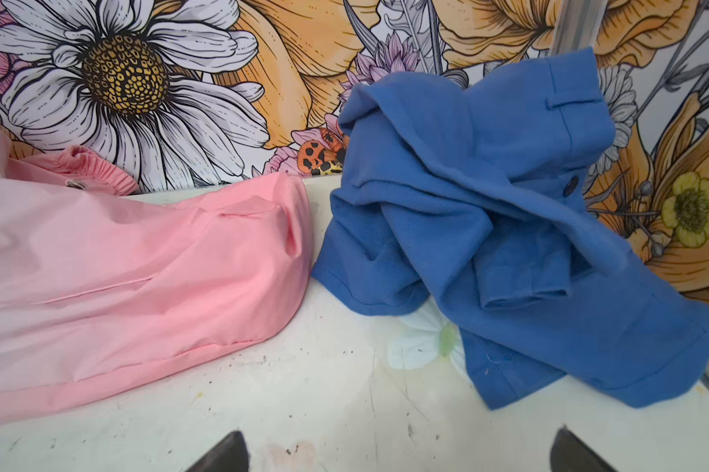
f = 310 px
In the left-right direction, the cloth @ column 463, row 222 is displaced from the claw by 45 millimetres right.
In the pointing direction, the distance still to close between the jaws and the cloth @ column 463, row 222 is 131 millimetres.
The vertical component of the cloth @ column 463, row 222's offset from the gripper axis, in the wrist image, is 25 millimetres up.
